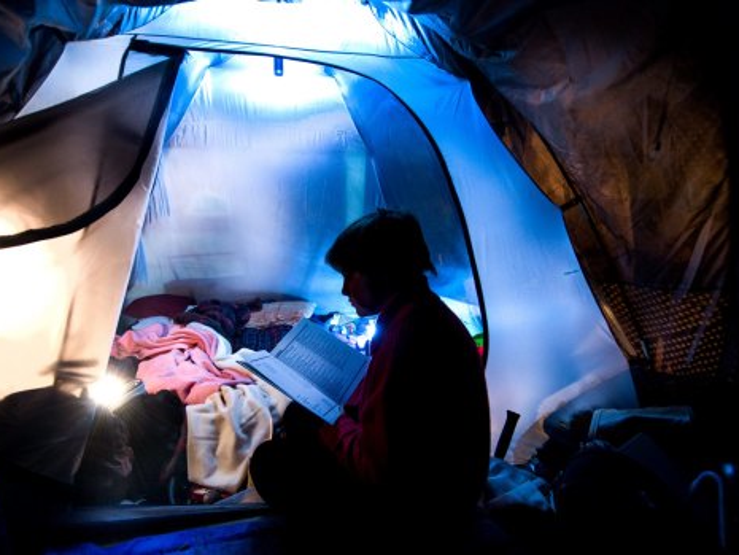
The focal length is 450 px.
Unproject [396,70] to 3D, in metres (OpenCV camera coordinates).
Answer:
(0.11, -0.88, 1.95)

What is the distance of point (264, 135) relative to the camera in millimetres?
2547

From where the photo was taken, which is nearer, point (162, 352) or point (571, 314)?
point (571, 314)

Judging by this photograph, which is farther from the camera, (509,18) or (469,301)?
(469,301)

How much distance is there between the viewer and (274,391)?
1.74 meters

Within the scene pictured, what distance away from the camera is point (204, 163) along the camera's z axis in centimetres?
248

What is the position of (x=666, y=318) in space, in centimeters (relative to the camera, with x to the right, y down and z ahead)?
(81, 11, 128)

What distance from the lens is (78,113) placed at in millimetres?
1090

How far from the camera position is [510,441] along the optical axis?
5.20 ft

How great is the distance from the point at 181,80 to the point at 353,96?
1.07 m

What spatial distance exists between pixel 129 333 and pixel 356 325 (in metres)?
1.15

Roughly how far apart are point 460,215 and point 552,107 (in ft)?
2.11

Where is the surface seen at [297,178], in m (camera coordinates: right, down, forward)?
(-0.43, -0.58, 2.66)

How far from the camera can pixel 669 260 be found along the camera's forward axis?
119 cm

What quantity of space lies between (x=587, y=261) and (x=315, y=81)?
1.80 meters

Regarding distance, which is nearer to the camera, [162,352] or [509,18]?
[509,18]

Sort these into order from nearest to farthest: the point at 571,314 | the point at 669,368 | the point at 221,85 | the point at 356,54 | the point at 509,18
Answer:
the point at 509,18
the point at 669,368
the point at 571,314
the point at 356,54
the point at 221,85

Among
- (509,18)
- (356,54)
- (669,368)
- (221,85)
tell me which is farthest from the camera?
(221,85)

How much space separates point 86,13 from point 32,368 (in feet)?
2.92

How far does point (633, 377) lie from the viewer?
1.44 meters

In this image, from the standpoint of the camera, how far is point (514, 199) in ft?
5.52

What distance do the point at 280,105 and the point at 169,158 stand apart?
0.68m

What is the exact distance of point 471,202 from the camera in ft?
5.84
